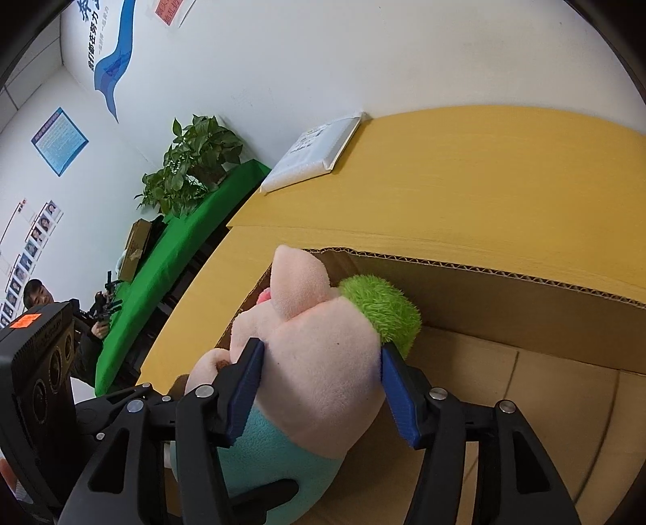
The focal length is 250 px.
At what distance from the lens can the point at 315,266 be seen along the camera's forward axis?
12.1cm

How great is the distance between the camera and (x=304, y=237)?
1.093 feet

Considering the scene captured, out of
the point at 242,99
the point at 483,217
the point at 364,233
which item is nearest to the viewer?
the point at 483,217

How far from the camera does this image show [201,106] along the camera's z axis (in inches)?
28.50

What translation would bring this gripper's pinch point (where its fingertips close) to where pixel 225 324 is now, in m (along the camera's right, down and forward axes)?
(-0.132, 0.027, 0.181)

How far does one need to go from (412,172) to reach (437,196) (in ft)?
0.244

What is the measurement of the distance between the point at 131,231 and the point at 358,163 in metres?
1.294

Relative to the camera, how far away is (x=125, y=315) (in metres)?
0.728

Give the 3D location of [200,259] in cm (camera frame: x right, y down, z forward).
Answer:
(-47.9, -6.7, 89.2)

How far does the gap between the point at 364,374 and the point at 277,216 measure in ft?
1.207

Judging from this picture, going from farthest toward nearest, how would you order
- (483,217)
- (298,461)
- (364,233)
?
(364,233)
(483,217)
(298,461)

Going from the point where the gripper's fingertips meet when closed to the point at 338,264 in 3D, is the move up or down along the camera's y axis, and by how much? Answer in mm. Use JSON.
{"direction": "up", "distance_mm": 44}

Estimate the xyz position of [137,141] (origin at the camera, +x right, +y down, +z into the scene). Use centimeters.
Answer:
(-140.1, -103.3, 126.5)

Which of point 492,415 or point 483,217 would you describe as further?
point 483,217

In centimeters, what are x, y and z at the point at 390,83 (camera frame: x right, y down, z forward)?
(14.9, -41.8, 39.7)

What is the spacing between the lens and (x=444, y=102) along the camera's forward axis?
1.208ft

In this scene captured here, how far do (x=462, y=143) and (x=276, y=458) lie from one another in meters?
0.411

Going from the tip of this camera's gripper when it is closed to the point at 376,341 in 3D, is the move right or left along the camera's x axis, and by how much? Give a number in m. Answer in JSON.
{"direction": "right", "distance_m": 0.023}

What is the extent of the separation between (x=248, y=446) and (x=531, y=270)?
8.91 inches

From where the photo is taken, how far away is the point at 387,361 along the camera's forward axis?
97mm

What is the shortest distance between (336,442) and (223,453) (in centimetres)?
5.4

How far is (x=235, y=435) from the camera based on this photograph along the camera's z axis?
6.4 cm

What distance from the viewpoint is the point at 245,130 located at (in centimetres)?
76.0

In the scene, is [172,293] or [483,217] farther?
[172,293]

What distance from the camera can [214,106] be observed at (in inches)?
27.37

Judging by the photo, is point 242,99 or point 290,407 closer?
point 290,407

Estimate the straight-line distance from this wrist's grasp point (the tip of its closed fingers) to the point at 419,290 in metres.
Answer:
0.061
